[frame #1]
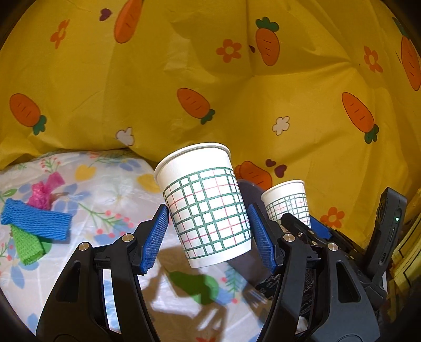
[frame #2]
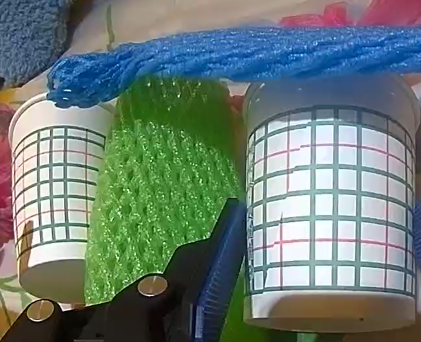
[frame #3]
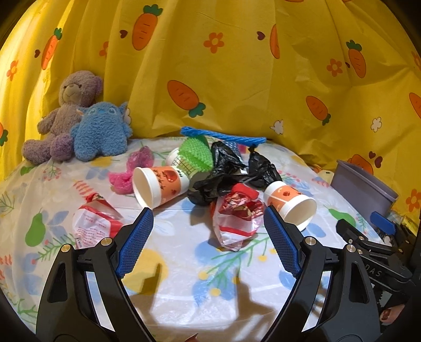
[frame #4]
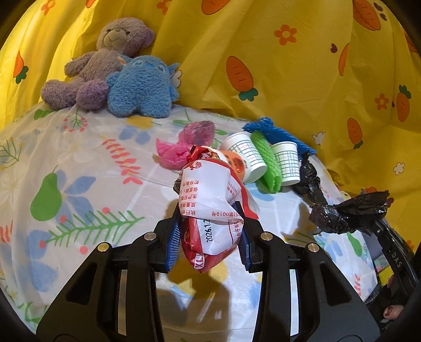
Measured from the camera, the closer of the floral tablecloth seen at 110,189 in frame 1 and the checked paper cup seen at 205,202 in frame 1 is the checked paper cup.
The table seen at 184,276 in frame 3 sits 6.0 in from the camera.
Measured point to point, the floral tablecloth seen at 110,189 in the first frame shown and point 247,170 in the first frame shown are 17.2 in apart.
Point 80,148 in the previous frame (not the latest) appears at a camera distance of 12.8 in.
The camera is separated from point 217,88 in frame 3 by 19.3 in.
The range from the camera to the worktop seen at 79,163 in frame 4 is 7.5 in.
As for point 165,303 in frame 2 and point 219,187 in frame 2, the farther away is point 219,187 in frame 2.
